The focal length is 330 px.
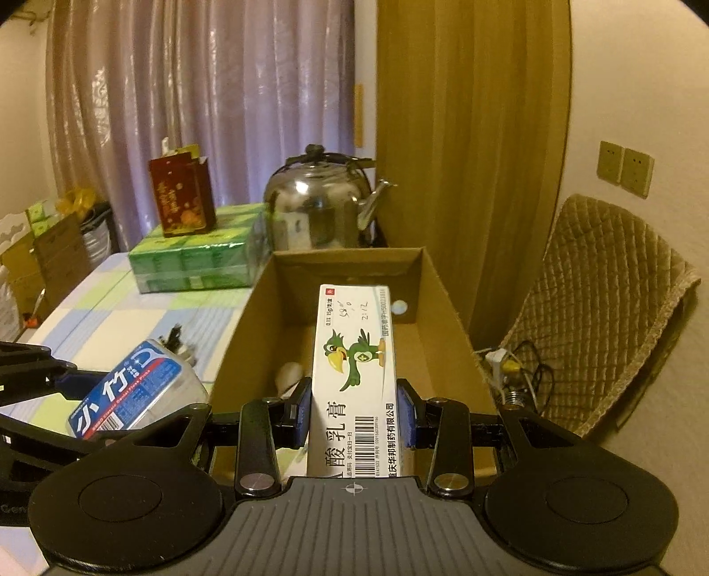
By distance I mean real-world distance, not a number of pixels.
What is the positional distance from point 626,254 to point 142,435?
70.5 centimetres

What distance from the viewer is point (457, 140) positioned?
664mm

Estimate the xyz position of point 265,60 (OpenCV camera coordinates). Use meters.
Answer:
(-0.397, -1.113, 1.159)

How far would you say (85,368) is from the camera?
416 millimetres

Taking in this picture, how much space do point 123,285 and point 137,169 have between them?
1.10 meters

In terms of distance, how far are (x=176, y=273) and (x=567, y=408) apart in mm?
865

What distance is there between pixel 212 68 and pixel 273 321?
1417 mm

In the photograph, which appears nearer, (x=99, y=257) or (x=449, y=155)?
(x=449, y=155)

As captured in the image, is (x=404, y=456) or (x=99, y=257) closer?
(x=404, y=456)

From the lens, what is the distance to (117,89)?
1078 millimetres

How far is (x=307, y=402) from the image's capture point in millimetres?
124

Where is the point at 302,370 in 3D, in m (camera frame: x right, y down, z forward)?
(-0.066, 0.083, 0.427)

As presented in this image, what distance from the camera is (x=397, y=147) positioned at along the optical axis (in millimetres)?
675

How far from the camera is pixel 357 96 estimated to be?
92.5 cm

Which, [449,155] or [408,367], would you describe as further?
[449,155]

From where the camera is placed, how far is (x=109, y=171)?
1.30 metres

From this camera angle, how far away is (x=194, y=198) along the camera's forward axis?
559mm

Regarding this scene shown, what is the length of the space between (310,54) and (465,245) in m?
1.12

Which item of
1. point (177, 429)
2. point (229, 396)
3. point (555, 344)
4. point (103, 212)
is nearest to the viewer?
point (177, 429)

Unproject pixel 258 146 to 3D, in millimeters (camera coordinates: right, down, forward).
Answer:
(-447, -761, 1399)

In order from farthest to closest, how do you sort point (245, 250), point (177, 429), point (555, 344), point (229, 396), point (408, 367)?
point (555, 344), point (245, 250), point (408, 367), point (229, 396), point (177, 429)

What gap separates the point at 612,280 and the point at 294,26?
1.53 metres

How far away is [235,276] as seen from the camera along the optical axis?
0.59 meters
